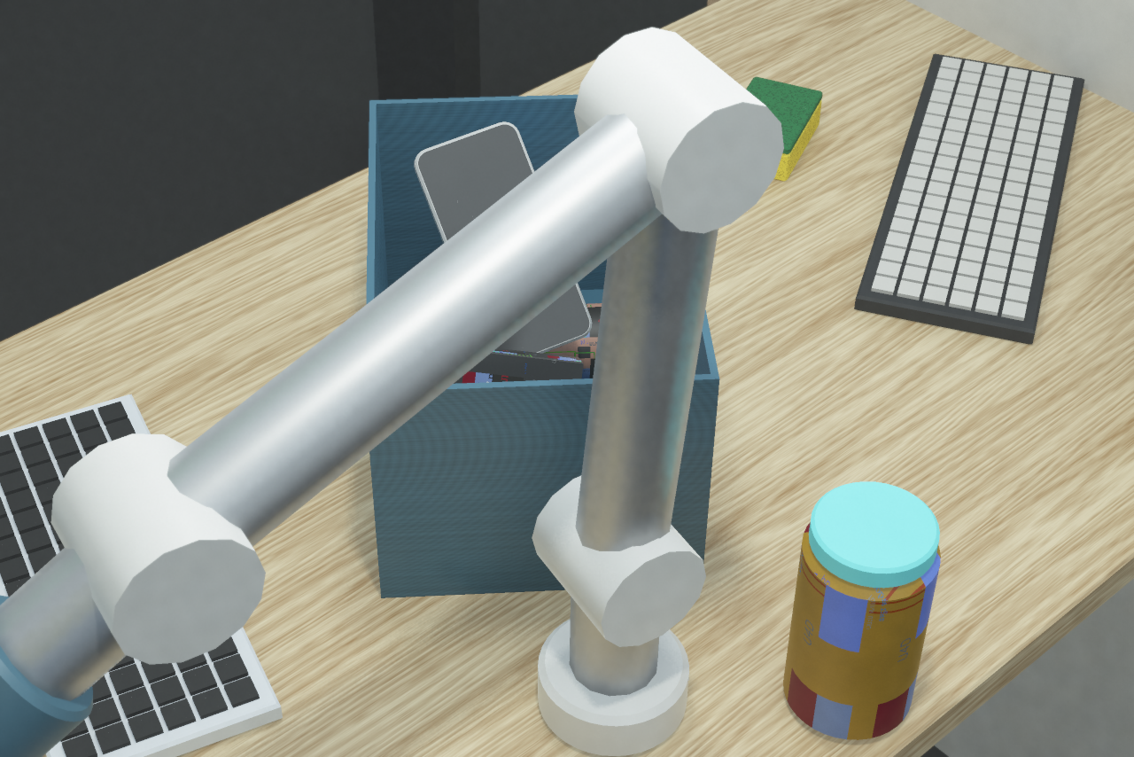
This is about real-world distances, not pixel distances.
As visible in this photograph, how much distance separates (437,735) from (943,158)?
68.0 centimetres

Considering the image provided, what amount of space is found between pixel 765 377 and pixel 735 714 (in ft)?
0.996

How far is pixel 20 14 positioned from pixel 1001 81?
2355mm

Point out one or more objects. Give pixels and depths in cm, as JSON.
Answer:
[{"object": "jar", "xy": [861, 609], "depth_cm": 100.0}]

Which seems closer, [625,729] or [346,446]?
[346,446]

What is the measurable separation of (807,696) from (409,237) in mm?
468

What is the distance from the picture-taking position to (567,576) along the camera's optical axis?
1.003 meters

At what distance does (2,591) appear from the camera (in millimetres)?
1139

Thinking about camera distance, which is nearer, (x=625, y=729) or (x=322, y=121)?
(x=625, y=729)

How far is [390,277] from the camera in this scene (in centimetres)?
136.6

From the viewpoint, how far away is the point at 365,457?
1.252 metres

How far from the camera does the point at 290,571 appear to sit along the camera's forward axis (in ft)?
3.850

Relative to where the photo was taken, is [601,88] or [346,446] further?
[601,88]

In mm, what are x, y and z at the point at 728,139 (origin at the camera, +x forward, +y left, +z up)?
(819, -71, 105)

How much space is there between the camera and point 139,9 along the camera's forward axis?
3.468 m

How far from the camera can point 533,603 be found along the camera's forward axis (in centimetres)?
115.6

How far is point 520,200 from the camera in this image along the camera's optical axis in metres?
0.815

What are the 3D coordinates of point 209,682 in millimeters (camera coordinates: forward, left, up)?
(1083, 207, -176)
